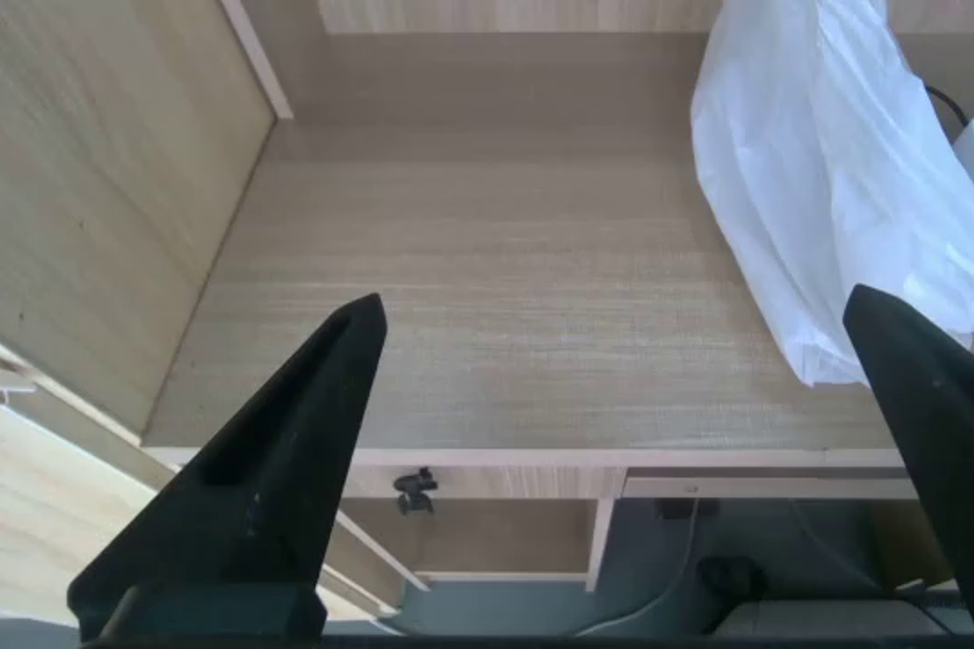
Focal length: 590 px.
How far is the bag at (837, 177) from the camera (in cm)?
34.3
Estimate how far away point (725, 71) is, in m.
0.426
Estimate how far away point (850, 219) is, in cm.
33.0
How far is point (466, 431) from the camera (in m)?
0.365
